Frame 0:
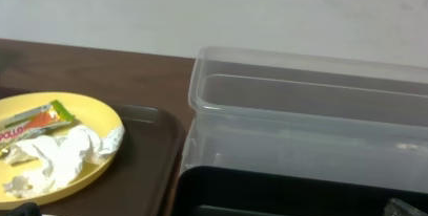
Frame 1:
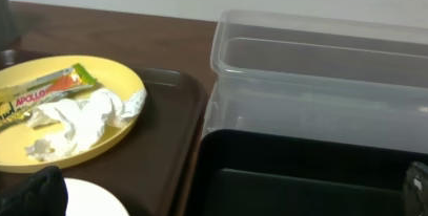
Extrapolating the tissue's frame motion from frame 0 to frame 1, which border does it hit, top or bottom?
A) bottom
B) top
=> B)
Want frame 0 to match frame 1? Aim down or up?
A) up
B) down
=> B)
